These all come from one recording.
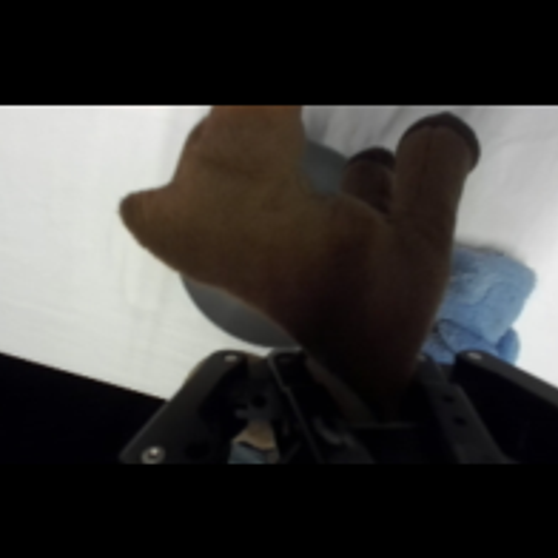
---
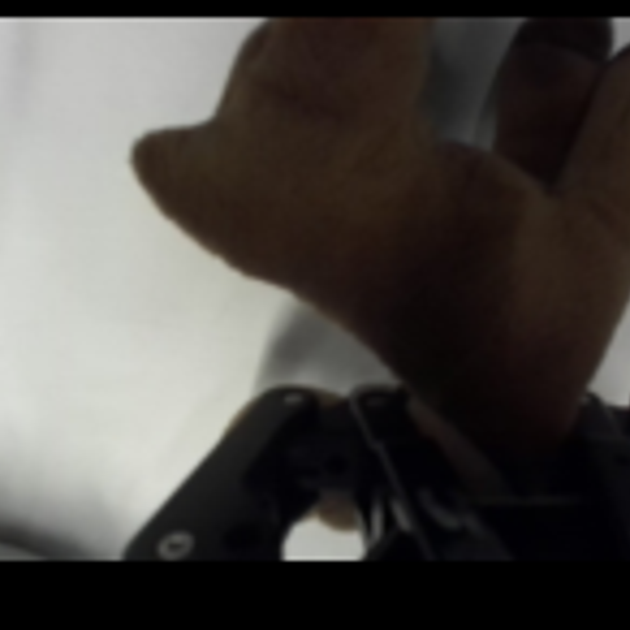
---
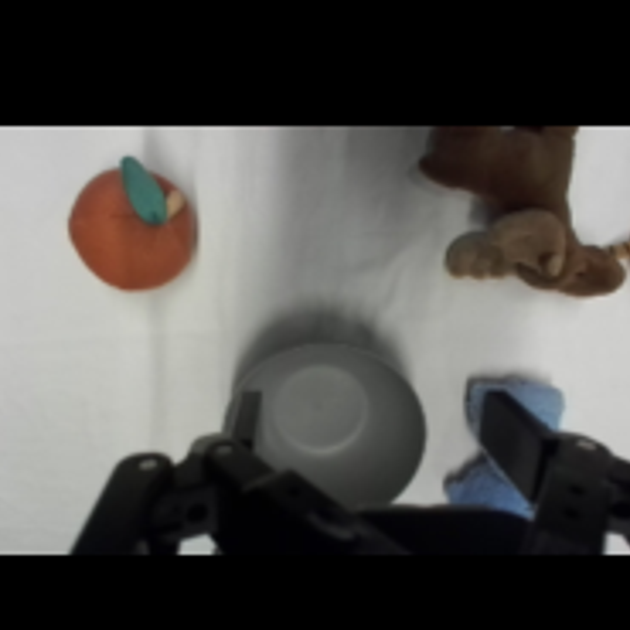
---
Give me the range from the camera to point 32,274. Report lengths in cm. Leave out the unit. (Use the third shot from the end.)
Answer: 37.5
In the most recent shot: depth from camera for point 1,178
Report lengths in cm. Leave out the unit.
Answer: 35.8
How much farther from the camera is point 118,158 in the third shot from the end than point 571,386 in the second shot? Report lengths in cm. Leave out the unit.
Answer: 22.3
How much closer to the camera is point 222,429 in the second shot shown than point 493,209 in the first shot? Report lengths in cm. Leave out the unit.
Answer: 10.4
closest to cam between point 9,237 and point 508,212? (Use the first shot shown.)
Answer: point 508,212
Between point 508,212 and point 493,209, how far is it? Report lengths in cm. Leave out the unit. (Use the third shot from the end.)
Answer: 1.3
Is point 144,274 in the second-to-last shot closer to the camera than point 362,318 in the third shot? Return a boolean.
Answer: true
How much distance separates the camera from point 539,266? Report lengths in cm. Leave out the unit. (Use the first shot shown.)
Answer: 32.4
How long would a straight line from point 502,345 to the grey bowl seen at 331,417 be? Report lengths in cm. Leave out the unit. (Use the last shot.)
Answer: 17.8
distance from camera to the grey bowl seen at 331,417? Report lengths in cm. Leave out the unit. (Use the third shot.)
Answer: 40.8
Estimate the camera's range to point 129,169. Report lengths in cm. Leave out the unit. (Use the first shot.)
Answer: 33.1
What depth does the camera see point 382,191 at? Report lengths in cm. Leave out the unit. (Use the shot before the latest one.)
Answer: 11.2
